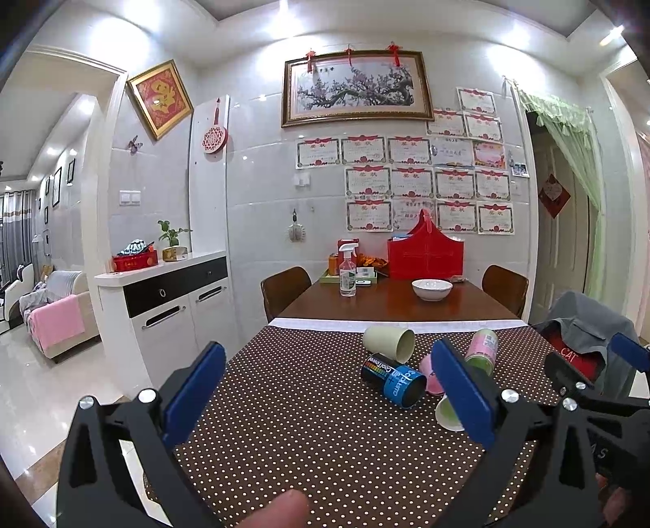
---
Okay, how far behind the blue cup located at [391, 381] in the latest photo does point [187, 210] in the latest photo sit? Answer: 128.6 cm.
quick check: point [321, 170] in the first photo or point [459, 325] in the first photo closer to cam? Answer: Point [459, 325] in the first photo is nearer the lens.
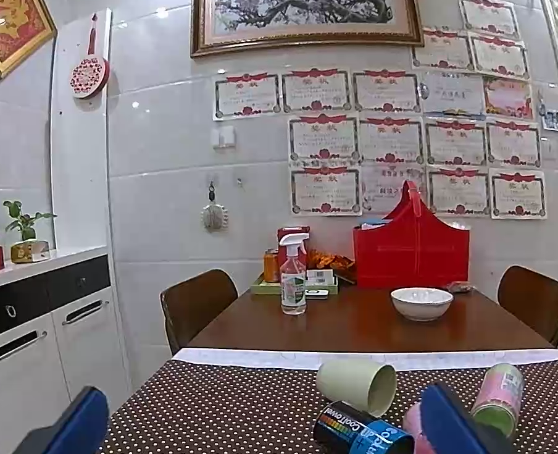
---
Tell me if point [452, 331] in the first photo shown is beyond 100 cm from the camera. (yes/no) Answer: no
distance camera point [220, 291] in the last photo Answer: I'd say 125.3 cm.
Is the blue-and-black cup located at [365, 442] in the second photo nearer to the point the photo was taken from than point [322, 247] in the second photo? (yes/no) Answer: yes
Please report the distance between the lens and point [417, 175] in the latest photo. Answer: The camera is 143.4 cm from point [417, 175] in the latest photo.
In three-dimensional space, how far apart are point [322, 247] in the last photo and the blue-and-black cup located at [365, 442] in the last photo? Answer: roughly 117.7 cm
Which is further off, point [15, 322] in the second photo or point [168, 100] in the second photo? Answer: The farther one is point [168, 100] in the second photo.
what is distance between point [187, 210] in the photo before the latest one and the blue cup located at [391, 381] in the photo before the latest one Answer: approx 185.9 cm
